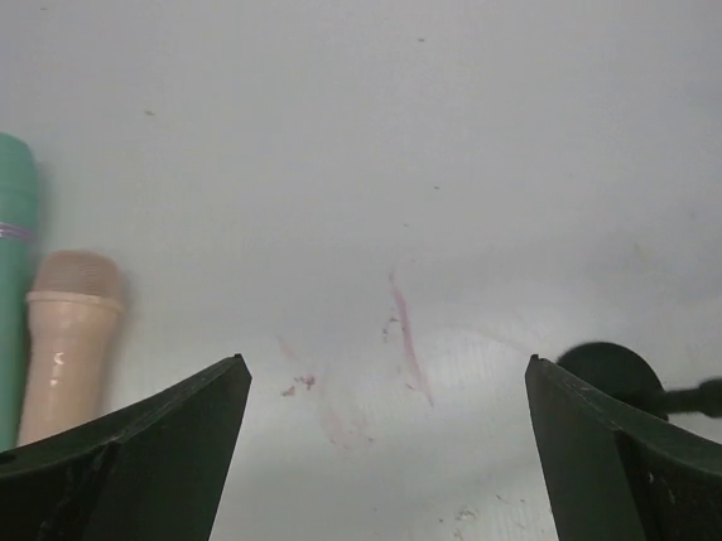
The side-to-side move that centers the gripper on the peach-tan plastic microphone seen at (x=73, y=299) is 18.8cm to the left.
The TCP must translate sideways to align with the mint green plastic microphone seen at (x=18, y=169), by 23.6cm to the left.
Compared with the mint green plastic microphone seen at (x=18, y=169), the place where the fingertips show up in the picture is lower.
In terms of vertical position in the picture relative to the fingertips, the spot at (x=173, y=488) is further down.
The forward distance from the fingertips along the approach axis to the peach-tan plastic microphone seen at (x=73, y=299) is 10.6cm.
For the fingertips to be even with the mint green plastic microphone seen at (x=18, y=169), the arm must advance 18.1cm.
